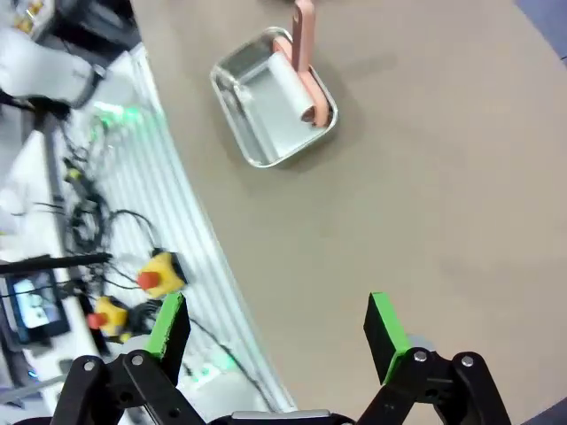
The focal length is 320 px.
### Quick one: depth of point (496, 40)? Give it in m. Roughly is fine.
Estimated at 0.33 m.

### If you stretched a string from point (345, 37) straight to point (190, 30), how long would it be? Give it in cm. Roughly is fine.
Roughly 30 cm in a straight line.

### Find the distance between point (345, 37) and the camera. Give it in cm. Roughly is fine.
I'd say 41 cm.

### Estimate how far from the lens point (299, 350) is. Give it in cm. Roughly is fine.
Somewhere near 42 cm.

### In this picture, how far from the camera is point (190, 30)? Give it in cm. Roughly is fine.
51 cm or so.

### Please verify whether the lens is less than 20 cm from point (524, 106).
no

